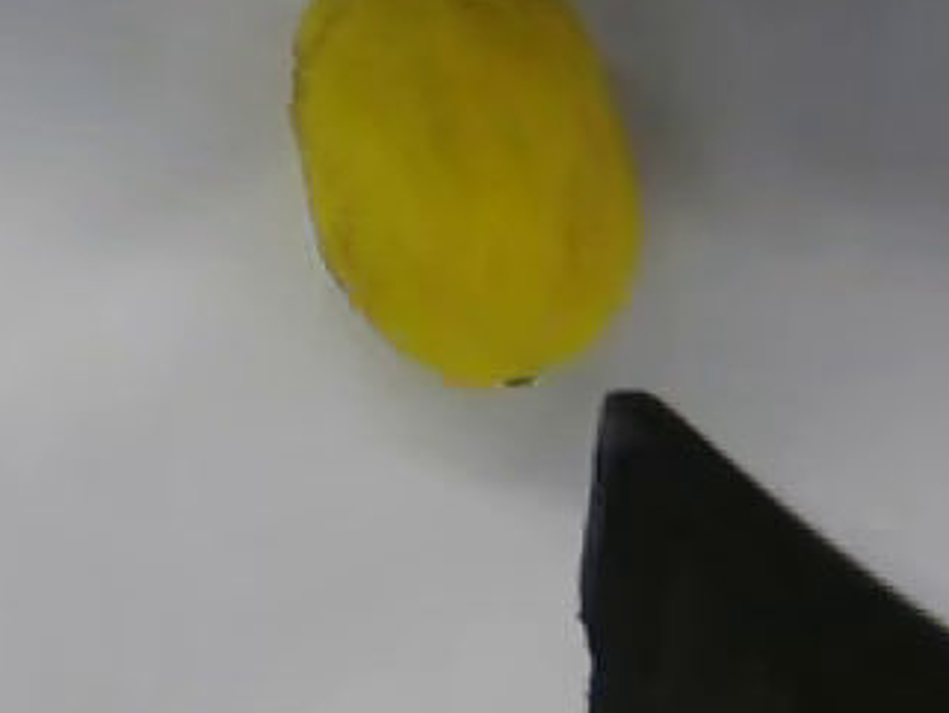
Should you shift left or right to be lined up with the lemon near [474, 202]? right
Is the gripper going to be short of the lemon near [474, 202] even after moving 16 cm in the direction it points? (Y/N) N
